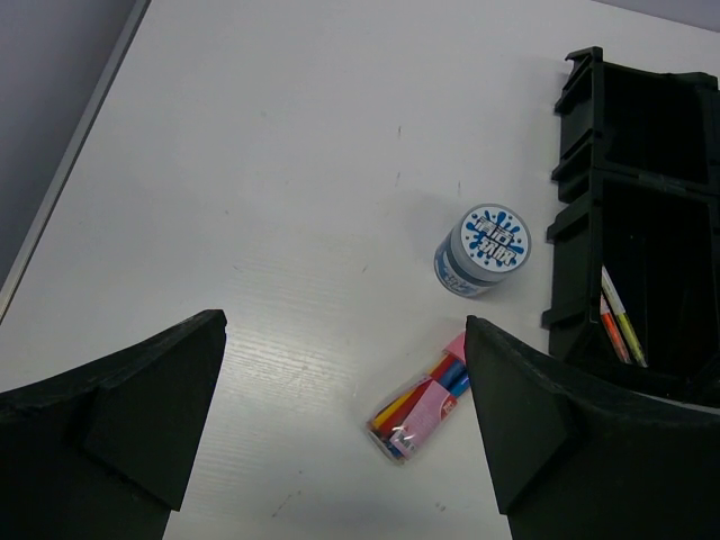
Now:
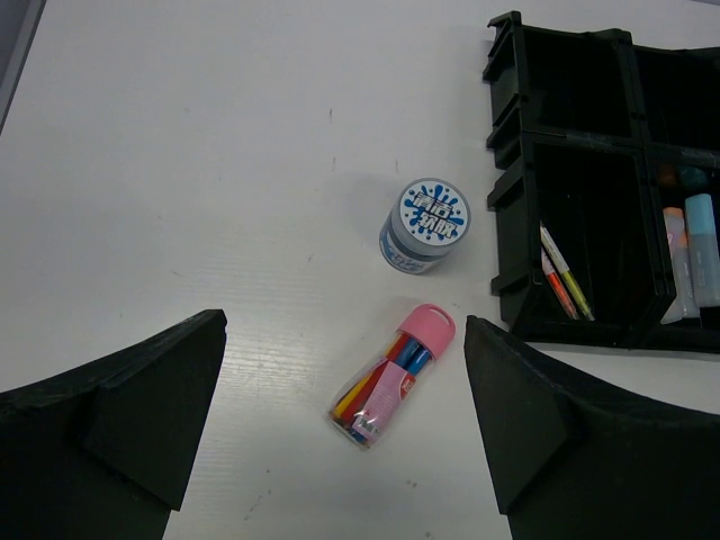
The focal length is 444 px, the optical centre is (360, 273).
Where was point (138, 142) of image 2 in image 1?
[216, 140]
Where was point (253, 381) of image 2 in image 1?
[297, 382]
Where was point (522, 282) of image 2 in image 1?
[576, 319]
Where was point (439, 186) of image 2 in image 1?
[502, 213]
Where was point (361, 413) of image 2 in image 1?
[400, 428]
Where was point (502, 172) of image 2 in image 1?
[565, 206]
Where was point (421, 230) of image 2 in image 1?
[480, 254]
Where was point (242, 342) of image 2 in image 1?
[290, 342]
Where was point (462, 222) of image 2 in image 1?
[522, 251]
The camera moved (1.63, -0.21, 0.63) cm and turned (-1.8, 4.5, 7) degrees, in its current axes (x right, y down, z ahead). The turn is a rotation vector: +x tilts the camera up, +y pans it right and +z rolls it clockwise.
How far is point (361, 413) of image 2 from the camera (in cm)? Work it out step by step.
In image 1: (400, 428)
Lens distortion: small
With the camera's turn undone = (400, 428) rotated by (1.8, -4.5, -7) degrees = (382, 408)
Shift in x = 382 − 361 = 21 px
Pixels from centre = 382 − 360 = 22 px
Depth = (focal length × move right − pixels from centre × move ahead) ÷ shift = (444 × 1.63 − 22 × 0.63) ÷ 21 = (723.72 − 13.86) ÷ 21 = 709.86 ÷ 21 = 33.8 cm
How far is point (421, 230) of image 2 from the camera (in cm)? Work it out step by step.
In image 1: (480, 254)
Lens distortion: small
With the camera's turn undone = (480, 254) rotated by (1.8, -4.5, -7) degrees = (440, 228)
Shift in x = 440 − 421 = 19 px
Pixels from centre = 440 − 360 = 80 px
Depth = (focal length × move right − pixels from centre × move ahead) ÷ shift = (444 × 1.63 − 80 × 0.63) ÷ 19 = (723.72 − 50.4) ÷ 19 = 673.32 ÷ 19 = 35.4 cm
